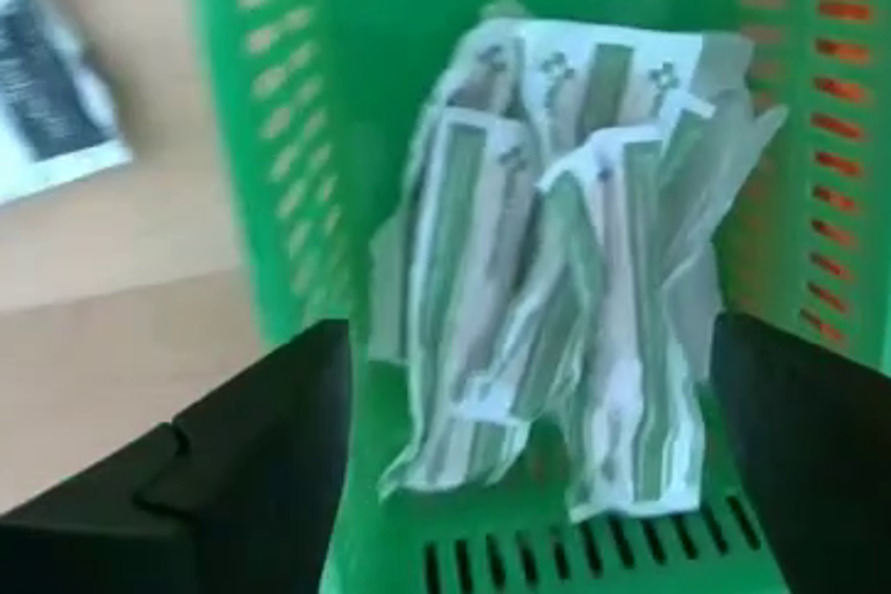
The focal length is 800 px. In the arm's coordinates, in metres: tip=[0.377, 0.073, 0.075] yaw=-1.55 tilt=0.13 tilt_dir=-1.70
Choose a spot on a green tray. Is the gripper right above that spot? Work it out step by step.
Green tray: at (276, 123)
Where the gripper would land: (479, 227)
Offset right in the image ≈ -0.035 m
Offset up in the image ≈ 0.023 m
Image right, in the arm's axes = (cos(yaw), sin(yaw)) = (cos(-1.55), sin(-1.55)) = (0.021, -1.000)
Image up, in the arm's axes = (-sin(yaw), cos(yaw)) = (1.000, 0.021)
Move = offset right × image right + offset up × image up = -0.035 × (0.021, -1.000) + 0.023 × (1.000, 0.021) = (0.022, 0.035) m
Goal = tip + move = (0.377, 0.073) + (0.022, 0.035) = (0.399, 0.108) m
Length of the move = √(0.022² + 0.035²) = 0.041 m
Lined up (within 0.02 m)? 0.041 ≥ 0.02, so no
